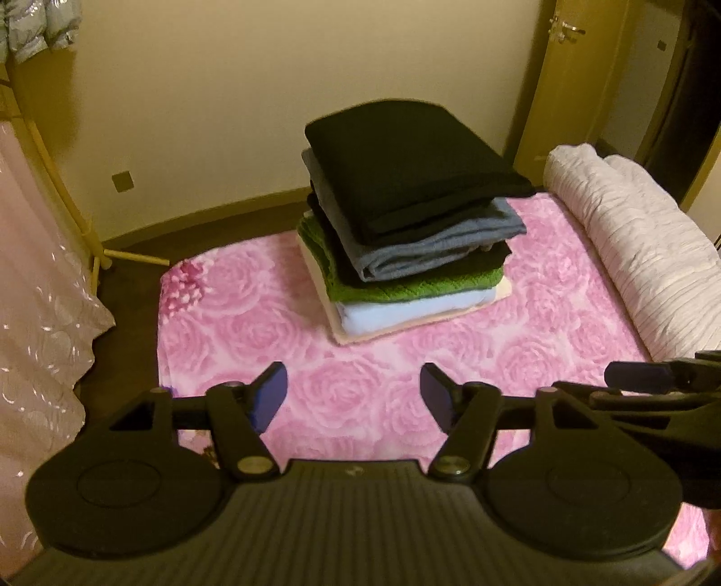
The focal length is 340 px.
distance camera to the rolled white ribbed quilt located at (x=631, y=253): 536 mm
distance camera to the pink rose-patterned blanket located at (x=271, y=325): 497 mm
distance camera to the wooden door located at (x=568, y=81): 1230 mm
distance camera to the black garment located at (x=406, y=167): 337 mm
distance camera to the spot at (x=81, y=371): 842 mm
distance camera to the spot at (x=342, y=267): 405 mm
